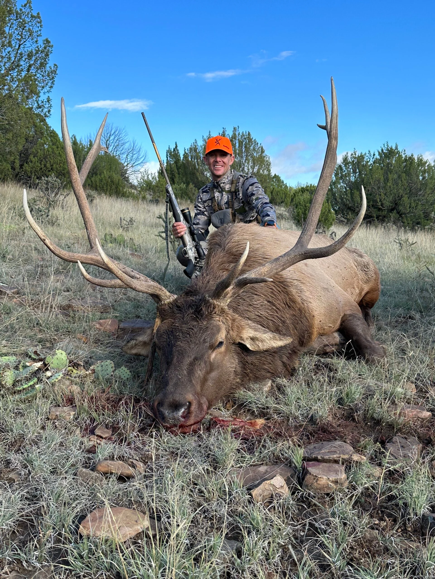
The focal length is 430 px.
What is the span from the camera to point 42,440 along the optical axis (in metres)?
2.39

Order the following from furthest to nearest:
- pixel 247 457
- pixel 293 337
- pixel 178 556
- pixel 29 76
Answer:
pixel 29 76, pixel 293 337, pixel 247 457, pixel 178 556

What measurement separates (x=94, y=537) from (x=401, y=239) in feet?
29.9

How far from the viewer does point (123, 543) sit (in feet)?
5.52

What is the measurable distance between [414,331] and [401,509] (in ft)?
8.38

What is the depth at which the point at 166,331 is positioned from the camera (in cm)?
282

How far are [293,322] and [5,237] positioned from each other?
16.6ft

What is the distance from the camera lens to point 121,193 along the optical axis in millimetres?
16891

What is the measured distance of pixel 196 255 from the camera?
521 cm

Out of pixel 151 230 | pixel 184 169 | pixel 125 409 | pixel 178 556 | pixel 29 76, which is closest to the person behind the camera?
pixel 178 556

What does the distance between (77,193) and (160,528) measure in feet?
8.28

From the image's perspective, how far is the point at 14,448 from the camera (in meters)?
2.35

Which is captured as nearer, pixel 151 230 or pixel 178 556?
pixel 178 556

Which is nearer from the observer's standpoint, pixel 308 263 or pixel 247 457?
pixel 247 457

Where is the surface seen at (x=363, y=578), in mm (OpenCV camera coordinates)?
(512, 1014, 1521)

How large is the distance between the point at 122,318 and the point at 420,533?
334 centimetres

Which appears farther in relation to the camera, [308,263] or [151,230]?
[151,230]

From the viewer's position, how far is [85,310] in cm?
443

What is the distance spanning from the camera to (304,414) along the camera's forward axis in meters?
2.71

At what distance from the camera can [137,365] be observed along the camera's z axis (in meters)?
3.51

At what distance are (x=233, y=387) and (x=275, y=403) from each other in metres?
0.30

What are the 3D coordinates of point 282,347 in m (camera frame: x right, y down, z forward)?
(0.48, 0.43, 3.23)

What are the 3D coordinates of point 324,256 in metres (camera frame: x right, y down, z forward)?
(0.74, -0.23, 2.99)
